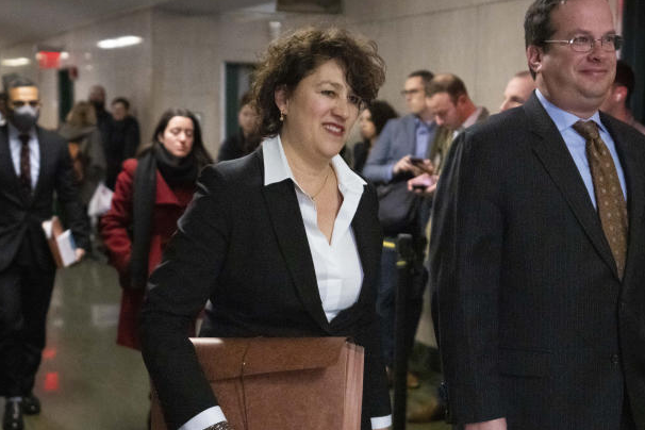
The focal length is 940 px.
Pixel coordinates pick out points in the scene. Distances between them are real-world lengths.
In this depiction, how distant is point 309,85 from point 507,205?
586mm

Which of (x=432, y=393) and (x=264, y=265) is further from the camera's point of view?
(x=432, y=393)

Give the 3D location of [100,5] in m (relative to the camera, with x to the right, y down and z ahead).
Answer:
(-3.13, -2.95, 13.49)

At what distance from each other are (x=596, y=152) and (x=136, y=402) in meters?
3.89

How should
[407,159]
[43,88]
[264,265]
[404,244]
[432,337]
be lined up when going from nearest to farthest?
[264,265] → [404,244] → [407,159] → [432,337] → [43,88]

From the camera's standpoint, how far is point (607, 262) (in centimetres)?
228

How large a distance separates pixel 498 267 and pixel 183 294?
808 mm

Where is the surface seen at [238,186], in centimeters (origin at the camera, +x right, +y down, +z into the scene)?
(-18, -6, 205)

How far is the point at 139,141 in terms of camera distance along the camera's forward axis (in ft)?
41.7

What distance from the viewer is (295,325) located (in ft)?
6.81

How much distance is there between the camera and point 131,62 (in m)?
13.5

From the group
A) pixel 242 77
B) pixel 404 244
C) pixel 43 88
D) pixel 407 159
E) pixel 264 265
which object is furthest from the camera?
pixel 43 88

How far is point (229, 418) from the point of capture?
1.94 metres

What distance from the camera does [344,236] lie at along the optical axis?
2162 millimetres

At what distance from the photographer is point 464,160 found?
94.6 inches

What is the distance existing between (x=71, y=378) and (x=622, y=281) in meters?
4.56

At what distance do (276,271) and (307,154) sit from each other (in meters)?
0.29

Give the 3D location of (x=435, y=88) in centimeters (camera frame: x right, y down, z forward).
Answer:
(65, -73, 548)

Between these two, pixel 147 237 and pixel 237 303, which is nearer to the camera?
pixel 237 303

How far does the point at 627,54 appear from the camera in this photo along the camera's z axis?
5111 millimetres

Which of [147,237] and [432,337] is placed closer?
[147,237]

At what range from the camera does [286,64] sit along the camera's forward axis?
2.15 metres

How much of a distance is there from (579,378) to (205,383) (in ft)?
3.08
